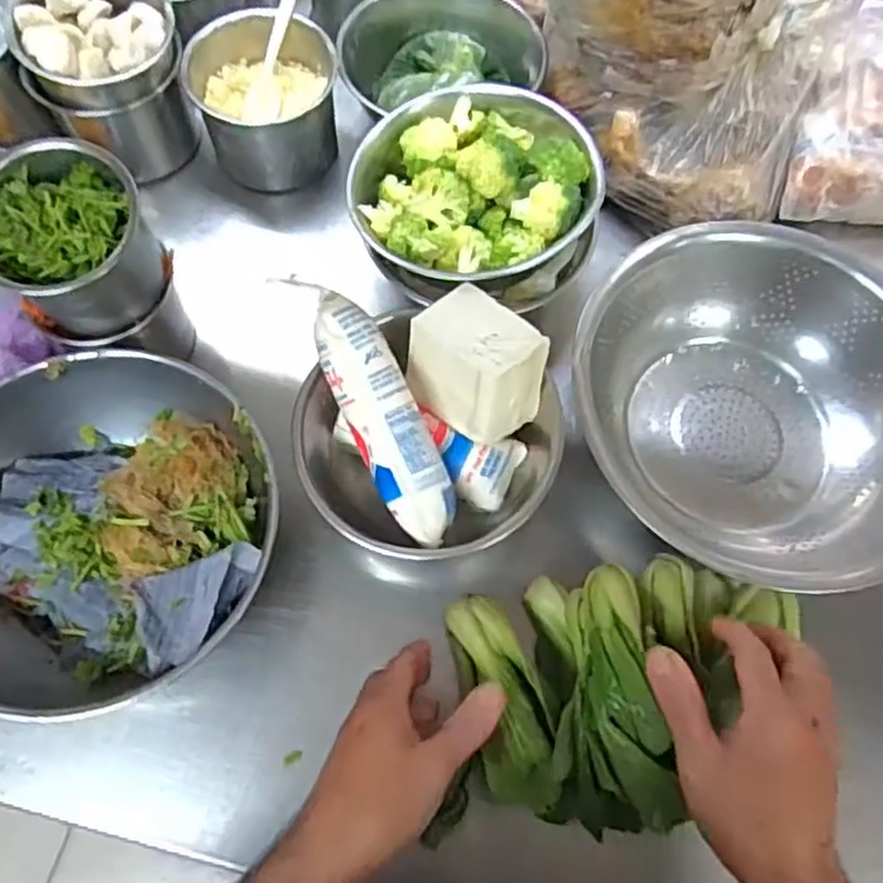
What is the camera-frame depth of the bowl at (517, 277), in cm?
52.2
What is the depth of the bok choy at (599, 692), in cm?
42.4
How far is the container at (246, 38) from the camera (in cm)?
61.2
